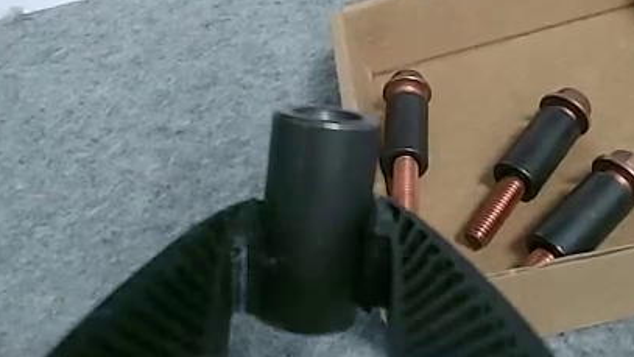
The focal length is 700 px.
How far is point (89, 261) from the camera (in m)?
0.28
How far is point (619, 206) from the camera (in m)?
0.23
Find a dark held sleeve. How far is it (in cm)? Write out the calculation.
Location: (317, 214)
Edge pixels: (261, 212), (370, 228)
Span in the image = √((370 − 261)² + (228 − 212)²) = 110 px
Physical span ≈ 2.0 cm
Depth = focal length × physical span / span in the image = 700 × 2.0 / 110 = 12.7 cm
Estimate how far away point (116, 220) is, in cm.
29.8
